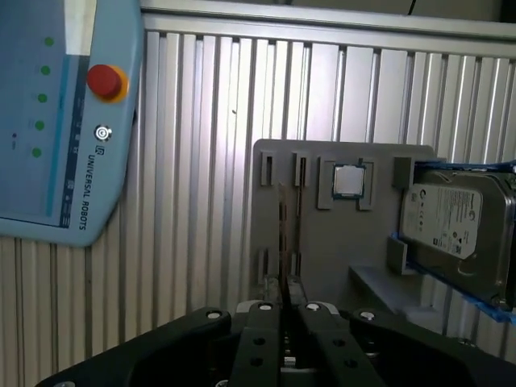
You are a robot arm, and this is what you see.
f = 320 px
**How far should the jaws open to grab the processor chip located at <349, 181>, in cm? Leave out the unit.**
3.3

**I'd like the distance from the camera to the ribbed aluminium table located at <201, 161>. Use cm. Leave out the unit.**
36.1

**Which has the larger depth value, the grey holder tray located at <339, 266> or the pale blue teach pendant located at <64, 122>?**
grey holder tray

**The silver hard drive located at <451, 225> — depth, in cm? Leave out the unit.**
27.7

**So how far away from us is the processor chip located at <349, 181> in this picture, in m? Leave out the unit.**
0.349

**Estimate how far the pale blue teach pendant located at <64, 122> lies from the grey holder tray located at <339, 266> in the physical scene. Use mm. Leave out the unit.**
334

